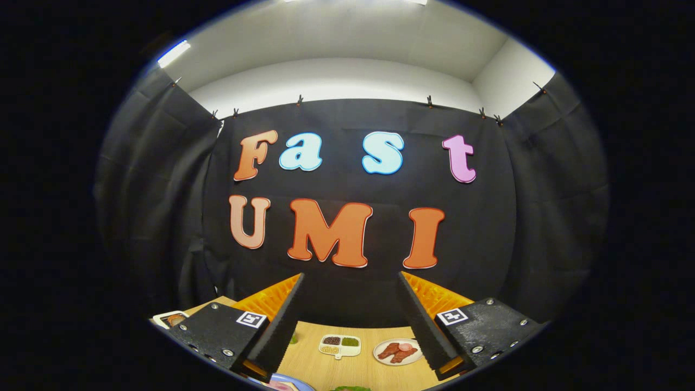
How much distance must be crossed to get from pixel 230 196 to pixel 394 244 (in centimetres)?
95.8

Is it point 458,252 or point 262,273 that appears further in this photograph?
point 262,273

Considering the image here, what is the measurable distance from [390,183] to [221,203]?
39.33 inches

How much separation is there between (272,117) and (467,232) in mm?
1371

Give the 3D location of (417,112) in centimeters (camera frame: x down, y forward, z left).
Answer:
(-58.5, 91.5, -42.0)

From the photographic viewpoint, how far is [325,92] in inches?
49.69

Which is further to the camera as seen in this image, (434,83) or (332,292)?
(434,83)

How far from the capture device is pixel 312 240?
74.2cm

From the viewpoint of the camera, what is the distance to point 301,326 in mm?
595

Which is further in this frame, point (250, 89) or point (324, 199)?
point (250, 89)

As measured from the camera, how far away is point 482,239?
647 millimetres

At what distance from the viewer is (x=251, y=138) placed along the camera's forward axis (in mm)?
980

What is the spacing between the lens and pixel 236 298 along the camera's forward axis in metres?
0.825

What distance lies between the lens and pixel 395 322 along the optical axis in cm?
60.1

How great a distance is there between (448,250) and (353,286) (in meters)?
0.453

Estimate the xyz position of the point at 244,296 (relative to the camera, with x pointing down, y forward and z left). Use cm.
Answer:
(71.9, 81.2, 66.5)

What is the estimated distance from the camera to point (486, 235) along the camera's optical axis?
2.127 ft

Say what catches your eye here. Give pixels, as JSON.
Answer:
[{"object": "blue-rimmed plate", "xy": [287, 384]}, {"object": "small white divided dish", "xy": [340, 345]}, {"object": "wooden table", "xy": [369, 369]}]
